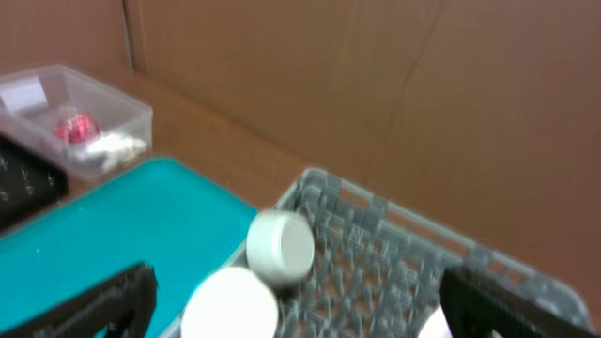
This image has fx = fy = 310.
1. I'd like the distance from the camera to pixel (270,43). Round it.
Depth: 27 inches.
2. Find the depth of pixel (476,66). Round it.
Its depth is about 20 inches.
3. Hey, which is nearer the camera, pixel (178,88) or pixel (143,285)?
Pixel (143,285).
